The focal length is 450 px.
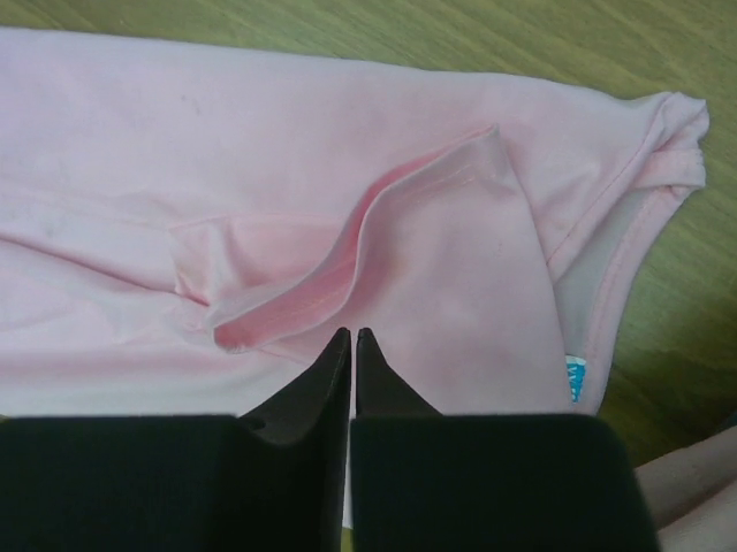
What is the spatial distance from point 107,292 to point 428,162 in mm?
199

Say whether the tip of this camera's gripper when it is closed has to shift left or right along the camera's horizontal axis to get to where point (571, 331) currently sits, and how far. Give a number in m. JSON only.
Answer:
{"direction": "right", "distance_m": 0.096}

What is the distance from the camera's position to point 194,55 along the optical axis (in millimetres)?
222

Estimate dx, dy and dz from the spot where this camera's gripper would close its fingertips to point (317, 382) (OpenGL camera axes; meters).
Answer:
(-0.006, -0.003, 0.052)

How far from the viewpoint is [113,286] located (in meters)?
0.258

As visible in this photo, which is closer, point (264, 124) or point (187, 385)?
point (264, 124)

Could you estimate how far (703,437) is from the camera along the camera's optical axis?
0.648 feet

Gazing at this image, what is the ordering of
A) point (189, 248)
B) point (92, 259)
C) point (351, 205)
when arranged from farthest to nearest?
point (92, 259)
point (189, 248)
point (351, 205)

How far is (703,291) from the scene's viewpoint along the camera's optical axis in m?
0.188

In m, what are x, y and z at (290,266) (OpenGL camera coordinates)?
(-0.040, 0.006, -0.226)

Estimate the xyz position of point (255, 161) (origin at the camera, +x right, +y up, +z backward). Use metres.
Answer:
(-0.058, 0.058, -0.223)

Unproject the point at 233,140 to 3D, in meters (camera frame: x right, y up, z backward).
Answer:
(-0.069, 0.068, -0.224)

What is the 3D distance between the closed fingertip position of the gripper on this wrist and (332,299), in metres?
0.057

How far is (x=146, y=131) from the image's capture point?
0.772 ft

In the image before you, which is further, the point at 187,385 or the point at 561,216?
the point at 187,385

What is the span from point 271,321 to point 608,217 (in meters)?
0.154

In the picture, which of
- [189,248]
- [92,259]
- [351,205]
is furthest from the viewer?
[92,259]

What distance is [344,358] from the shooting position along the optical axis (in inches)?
4.57

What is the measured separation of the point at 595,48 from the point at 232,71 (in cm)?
16.3

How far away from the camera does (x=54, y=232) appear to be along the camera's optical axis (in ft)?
0.870

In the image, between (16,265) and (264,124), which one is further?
(16,265)

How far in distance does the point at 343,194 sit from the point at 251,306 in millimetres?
67

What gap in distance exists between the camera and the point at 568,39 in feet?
0.604

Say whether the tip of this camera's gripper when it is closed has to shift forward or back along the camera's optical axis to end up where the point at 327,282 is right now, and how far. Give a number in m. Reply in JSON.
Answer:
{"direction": "forward", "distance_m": 0.052}

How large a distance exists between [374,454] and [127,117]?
26.1 centimetres

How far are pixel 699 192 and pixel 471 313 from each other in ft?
0.342

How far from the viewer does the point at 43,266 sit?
10.60 inches
